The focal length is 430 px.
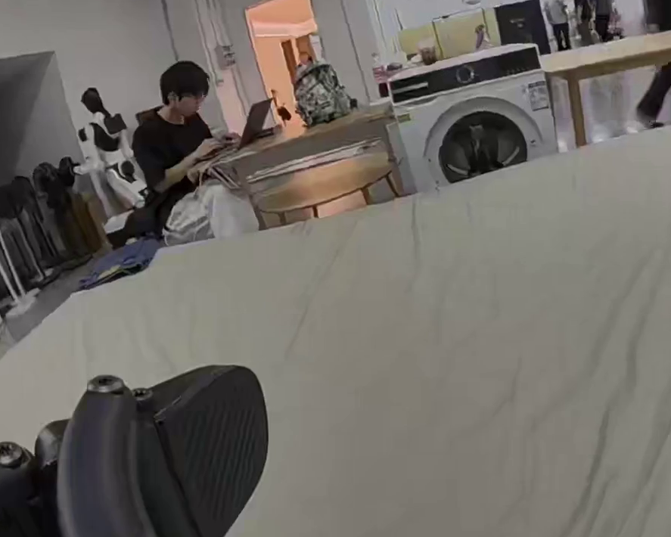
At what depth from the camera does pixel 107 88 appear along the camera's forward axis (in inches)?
199.88

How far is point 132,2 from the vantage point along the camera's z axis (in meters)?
5.40

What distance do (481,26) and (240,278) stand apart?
7330 mm

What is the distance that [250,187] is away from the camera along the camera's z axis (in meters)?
1.99

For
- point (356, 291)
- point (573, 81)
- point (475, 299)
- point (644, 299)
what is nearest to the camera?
point (644, 299)

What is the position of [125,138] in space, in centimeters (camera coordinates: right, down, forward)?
(-216.8, -113.4, 395.4)

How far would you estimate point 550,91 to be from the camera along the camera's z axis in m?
1.38

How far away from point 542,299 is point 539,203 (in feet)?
1.09

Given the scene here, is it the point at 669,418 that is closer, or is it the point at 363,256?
the point at 669,418

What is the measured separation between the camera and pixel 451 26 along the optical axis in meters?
6.55

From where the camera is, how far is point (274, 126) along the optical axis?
2.13 meters

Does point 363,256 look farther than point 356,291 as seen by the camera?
Yes

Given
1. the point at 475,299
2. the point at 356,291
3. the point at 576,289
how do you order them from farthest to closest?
1. the point at 356,291
2. the point at 475,299
3. the point at 576,289

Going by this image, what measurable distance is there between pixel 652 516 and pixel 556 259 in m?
0.43

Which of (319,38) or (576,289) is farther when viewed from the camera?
(319,38)

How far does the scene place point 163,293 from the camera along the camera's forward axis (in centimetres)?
106.6

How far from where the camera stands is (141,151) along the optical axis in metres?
1.97

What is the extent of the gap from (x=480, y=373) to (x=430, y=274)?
0.26m

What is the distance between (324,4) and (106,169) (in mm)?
4146

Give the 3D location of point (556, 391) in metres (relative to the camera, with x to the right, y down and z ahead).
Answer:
(0.221, 0.141, 0.407)

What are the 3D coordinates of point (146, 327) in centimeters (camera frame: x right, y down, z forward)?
(-42.1, 14.2, 92.0)

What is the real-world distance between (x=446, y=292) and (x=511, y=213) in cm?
26.7

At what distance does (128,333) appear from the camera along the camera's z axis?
3.009ft
